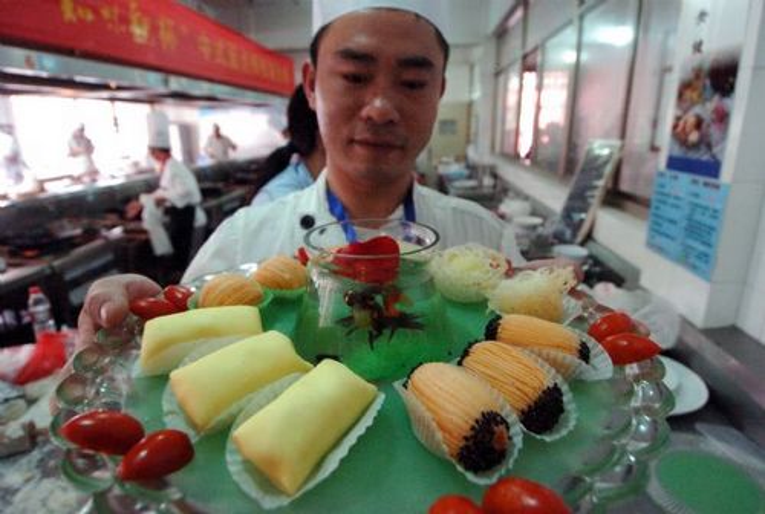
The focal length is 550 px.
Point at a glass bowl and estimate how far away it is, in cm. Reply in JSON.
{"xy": [372, 299], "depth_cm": 36.3}
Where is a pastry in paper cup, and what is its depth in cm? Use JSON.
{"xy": [322, 467], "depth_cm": 25.9}
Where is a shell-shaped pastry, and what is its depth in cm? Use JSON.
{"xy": [462, 415], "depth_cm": 27.0}
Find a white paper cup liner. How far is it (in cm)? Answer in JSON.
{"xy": [178, 412], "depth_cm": 29.3}
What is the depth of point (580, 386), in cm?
33.5
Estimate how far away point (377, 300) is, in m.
0.364
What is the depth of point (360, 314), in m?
0.363
